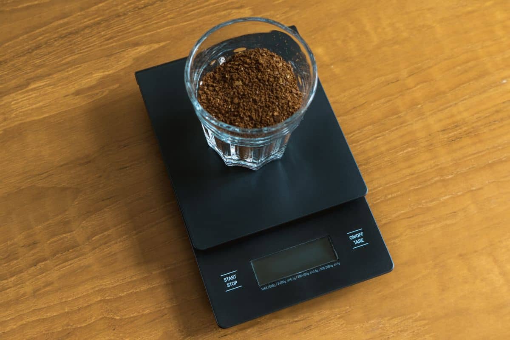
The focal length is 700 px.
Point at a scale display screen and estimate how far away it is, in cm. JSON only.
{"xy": [293, 260], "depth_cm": 48.3}
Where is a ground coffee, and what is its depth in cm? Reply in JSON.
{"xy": [251, 90], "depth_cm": 43.6}
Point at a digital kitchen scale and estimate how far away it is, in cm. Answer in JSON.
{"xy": [266, 207], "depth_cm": 48.2}
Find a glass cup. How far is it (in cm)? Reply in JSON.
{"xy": [221, 51], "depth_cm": 46.3}
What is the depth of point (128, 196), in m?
0.498
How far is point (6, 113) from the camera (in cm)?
51.1
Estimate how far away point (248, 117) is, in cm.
43.3
